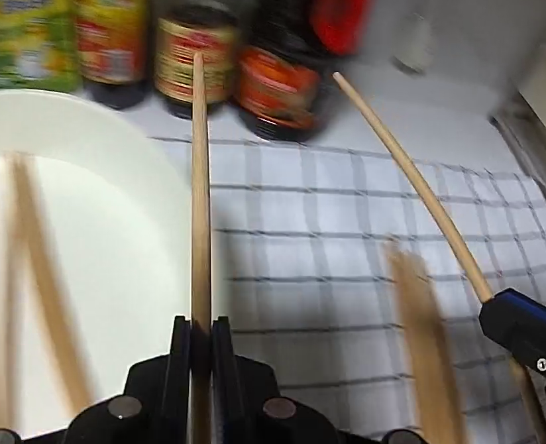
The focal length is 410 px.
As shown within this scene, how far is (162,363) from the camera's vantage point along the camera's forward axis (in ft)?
0.310

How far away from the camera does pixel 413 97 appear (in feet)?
1.544

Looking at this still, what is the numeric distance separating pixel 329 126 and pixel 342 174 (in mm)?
85

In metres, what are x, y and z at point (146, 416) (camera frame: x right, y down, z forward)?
(-0.024, 0.040, 0.073)

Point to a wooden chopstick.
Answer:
(199, 193)

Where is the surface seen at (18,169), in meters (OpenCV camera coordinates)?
(-0.183, -0.039, 0.252)

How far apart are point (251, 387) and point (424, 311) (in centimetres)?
24.9

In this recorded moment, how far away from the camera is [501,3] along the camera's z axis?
37.5 cm

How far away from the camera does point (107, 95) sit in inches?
13.09

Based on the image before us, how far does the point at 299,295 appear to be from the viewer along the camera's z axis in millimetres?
284

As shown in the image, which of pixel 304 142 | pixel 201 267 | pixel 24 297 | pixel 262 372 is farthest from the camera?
pixel 304 142

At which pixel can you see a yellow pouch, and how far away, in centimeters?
[15, 8], 27.7 centimeters

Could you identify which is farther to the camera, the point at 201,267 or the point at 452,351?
the point at 452,351

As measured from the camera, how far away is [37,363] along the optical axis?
7.36 inches

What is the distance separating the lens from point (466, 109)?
500 mm

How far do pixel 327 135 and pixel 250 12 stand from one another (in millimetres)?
144

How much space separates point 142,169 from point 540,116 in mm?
483

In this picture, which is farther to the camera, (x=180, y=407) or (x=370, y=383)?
(x=370, y=383)

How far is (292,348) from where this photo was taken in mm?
259
